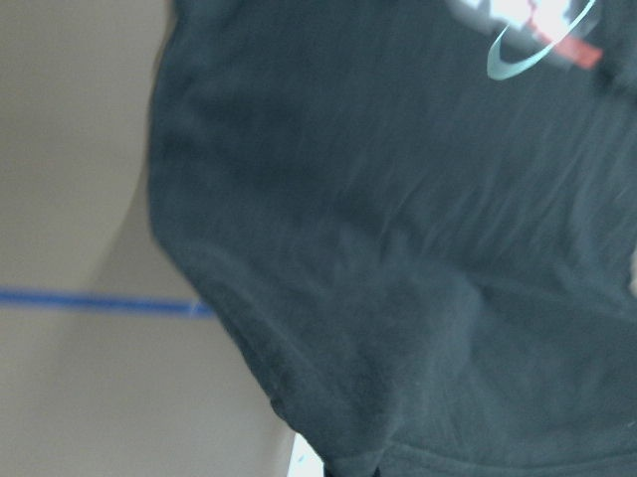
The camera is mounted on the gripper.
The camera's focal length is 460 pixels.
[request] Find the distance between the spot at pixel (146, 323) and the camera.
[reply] 0.343 metres
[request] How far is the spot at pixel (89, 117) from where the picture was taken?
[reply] 0.303 metres
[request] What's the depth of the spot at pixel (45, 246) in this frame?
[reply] 0.304 metres
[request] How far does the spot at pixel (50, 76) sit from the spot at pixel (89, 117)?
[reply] 0.032 metres
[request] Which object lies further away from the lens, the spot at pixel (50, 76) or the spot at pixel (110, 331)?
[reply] The spot at pixel (110, 331)
